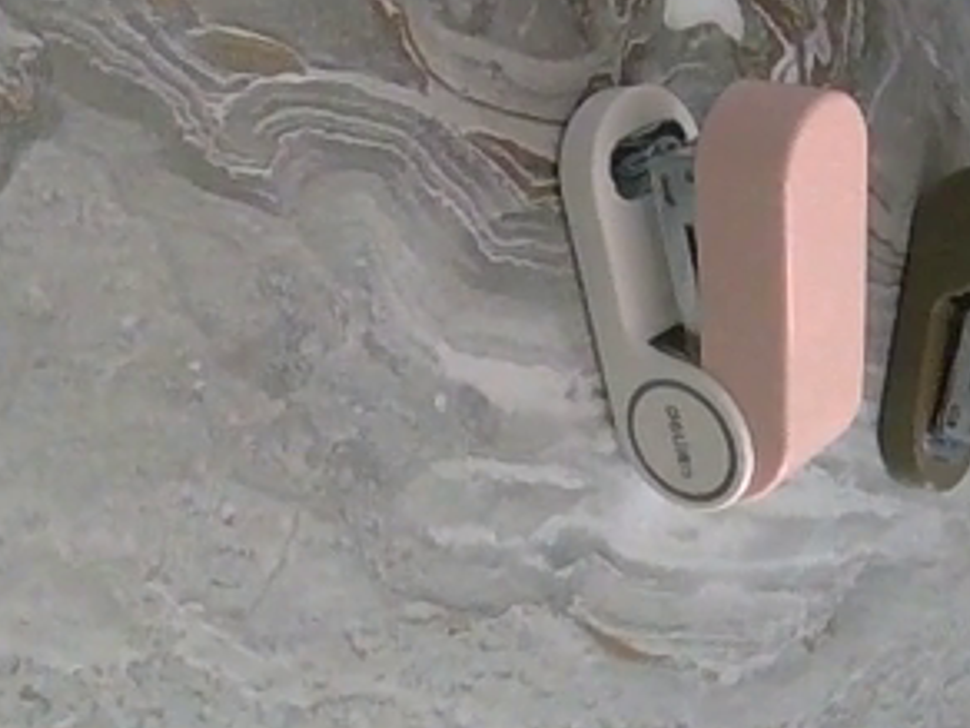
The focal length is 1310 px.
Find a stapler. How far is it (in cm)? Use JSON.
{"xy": [722, 227], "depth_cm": 18.5}
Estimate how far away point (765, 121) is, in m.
0.178
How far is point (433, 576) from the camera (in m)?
0.192
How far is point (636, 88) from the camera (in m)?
0.203
